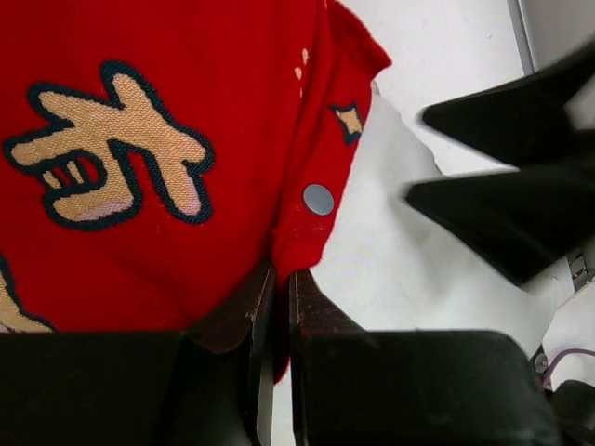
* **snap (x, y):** <318, 199>
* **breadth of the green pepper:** Green pepper not visible
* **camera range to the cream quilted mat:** No cream quilted mat in view
